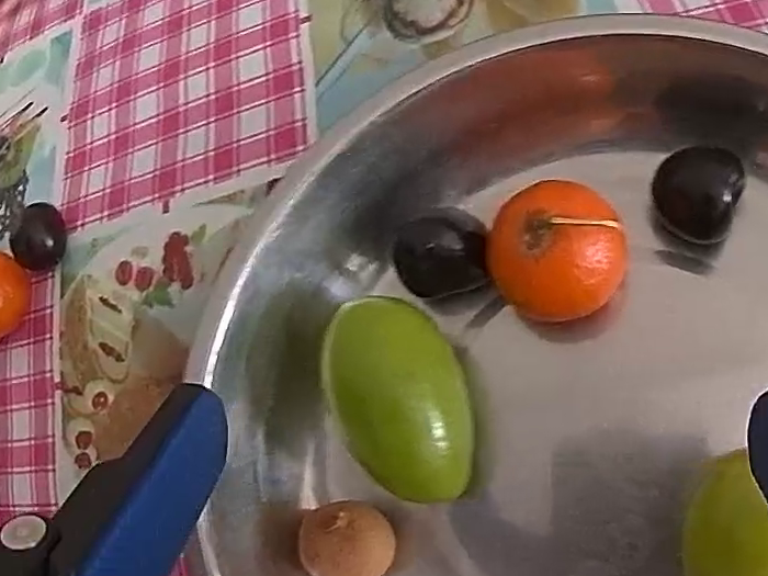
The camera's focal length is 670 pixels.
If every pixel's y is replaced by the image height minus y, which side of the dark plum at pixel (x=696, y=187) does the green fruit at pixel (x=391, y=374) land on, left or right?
left
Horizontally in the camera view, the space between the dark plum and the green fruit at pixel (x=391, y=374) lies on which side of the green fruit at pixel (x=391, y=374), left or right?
right
